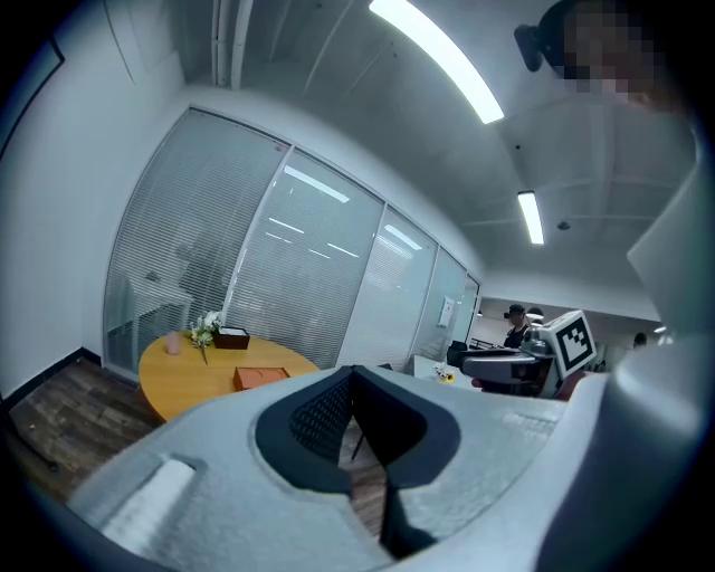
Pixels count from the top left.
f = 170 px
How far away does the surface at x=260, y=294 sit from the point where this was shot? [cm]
124.1 cm
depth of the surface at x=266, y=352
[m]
1.038 m
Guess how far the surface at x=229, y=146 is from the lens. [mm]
955 mm
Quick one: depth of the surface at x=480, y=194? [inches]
93.0 in
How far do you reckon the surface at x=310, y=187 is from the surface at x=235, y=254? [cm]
85.3 cm
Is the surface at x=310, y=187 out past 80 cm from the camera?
yes
